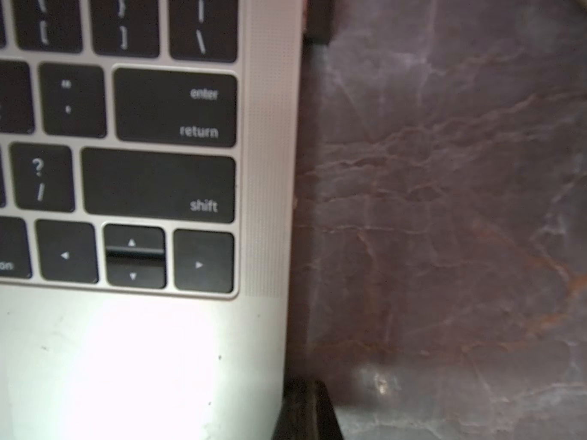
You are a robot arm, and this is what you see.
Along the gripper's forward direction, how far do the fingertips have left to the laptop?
1.5 cm

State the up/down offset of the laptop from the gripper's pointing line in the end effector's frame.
Up 8.2 cm

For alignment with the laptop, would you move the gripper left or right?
Left

